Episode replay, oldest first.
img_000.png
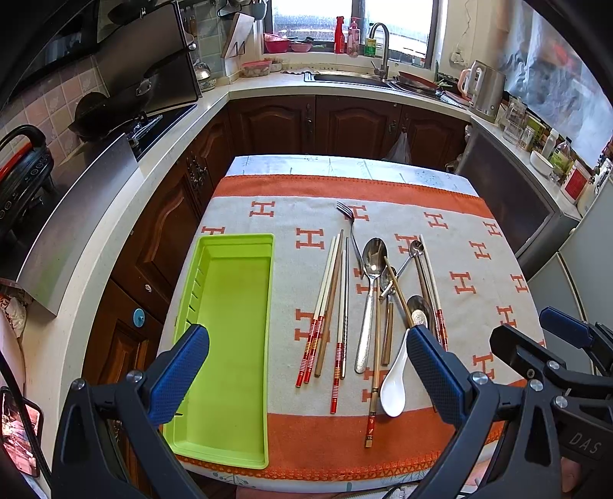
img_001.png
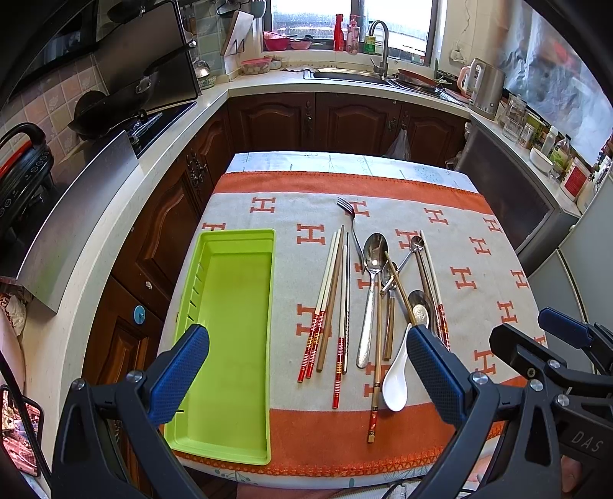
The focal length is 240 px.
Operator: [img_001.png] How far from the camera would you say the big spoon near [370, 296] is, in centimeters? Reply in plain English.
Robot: Roughly 32.4 centimetres.
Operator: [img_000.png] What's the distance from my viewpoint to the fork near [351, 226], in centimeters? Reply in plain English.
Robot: Looks like 41.4 centimetres.
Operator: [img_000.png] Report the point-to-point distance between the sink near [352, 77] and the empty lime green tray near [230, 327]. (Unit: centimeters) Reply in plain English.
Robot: Looks like 128.3 centimetres.
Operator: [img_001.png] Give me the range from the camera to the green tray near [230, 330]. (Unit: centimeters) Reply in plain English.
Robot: 29.3 centimetres.
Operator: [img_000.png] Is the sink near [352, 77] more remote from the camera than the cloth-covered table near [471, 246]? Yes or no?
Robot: yes
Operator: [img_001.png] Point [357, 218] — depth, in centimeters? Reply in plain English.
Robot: Roughly 41.9 centimetres from the viewpoint.
